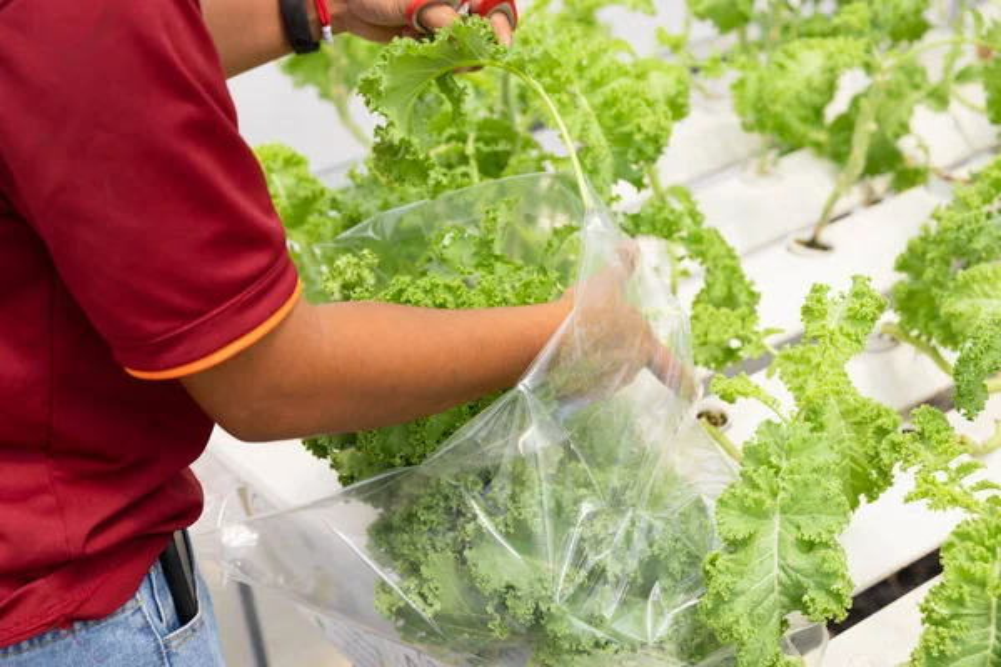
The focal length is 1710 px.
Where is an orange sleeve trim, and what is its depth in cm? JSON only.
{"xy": [226, 349], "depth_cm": 109.4}
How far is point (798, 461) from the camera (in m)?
1.433
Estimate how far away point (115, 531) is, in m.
1.252
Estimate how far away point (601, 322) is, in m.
1.402
